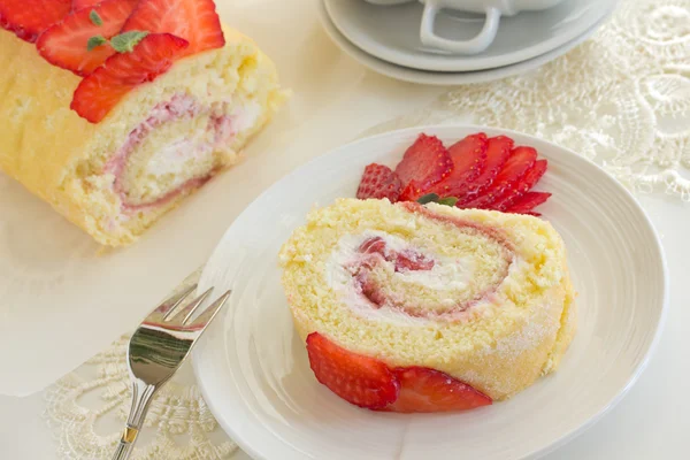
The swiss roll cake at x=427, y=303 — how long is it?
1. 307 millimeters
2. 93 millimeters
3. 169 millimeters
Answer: 2. 93 millimeters
